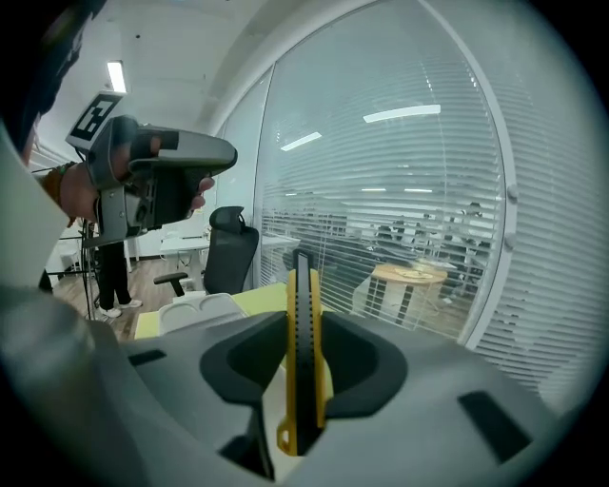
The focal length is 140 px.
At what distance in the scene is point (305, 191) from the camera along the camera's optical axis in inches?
22.34

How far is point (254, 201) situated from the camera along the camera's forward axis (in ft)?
2.800

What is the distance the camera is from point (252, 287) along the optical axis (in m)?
0.993

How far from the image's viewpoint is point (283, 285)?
25.45 inches

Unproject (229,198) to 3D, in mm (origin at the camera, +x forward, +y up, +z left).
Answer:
(1183, 388, 681)

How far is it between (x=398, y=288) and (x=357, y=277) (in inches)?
5.24

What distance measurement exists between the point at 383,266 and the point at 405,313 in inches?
5.93

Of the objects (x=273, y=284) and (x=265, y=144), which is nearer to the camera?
(x=273, y=284)

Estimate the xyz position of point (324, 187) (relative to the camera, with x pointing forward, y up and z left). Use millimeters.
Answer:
(504, 195, -69)

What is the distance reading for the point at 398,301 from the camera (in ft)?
1.143

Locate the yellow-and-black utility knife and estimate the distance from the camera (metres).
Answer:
[302, 332], 0.101 metres

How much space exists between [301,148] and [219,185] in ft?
4.361

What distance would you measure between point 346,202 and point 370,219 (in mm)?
98

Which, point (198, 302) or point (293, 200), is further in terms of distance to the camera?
point (293, 200)

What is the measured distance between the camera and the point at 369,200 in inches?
15.49

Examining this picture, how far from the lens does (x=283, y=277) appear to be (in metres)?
0.731

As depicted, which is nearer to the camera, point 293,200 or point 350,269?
point 350,269

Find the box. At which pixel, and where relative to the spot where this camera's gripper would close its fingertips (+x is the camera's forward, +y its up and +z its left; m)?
(196, 308), offset (0.172, -0.110, 0.255)

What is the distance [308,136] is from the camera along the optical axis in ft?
1.722
